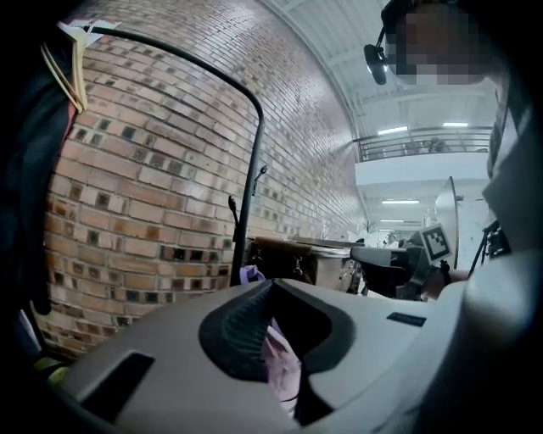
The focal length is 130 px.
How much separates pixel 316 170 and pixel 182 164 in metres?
1.138

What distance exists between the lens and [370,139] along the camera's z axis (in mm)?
3153

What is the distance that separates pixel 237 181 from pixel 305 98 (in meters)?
1.376

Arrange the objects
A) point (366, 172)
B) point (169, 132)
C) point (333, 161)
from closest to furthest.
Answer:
1. point (169, 132)
2. point (333, 161)
3. point (366, 172)

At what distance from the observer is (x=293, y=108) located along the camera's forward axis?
3.088 feet

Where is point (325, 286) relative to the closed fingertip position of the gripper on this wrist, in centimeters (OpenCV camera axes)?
(16.2, 17.6, 25.6)

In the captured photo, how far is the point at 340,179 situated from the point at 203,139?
76.11 inches

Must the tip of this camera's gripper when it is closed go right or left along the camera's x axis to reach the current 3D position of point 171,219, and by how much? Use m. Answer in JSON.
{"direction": "left", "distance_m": 0.369}

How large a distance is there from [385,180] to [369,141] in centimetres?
175.2

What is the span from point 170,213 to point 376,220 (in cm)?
679.2

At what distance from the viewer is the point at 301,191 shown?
3.235 ft

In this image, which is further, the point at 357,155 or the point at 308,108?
the point at 357,155

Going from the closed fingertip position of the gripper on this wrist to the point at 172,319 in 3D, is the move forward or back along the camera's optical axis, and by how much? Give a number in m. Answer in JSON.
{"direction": "back", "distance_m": 0.065}

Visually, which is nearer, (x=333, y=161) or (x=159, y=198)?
(x=159, y=198)

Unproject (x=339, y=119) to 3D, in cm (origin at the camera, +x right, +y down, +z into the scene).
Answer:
(145.5, -209.0, 221.2)

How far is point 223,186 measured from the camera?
1.759ft

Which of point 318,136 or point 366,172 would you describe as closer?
point 318,136

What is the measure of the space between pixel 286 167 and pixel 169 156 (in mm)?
684

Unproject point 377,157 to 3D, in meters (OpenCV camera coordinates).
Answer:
(3.175, -1.778, 3.030)

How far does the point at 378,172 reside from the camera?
259.4 centimetres

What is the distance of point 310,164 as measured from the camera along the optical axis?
43.59 inches

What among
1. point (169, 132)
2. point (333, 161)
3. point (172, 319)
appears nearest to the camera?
point (172, 319)

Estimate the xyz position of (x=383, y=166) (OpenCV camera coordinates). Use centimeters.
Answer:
(281.3, -125.4, 252.8)

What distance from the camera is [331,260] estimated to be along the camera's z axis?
0.376 meters

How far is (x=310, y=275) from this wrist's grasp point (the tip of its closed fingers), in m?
0.317

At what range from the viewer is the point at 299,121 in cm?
100.2

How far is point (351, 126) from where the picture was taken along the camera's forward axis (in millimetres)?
3462
